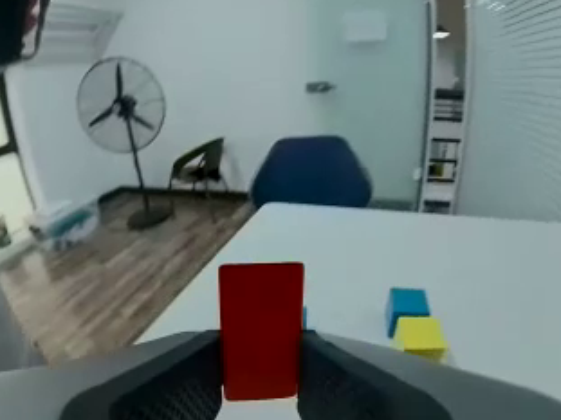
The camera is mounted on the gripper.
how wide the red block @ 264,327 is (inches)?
1.2 inches

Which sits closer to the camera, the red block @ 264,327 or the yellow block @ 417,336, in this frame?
the red block

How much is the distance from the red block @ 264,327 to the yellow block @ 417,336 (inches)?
5.3 inches

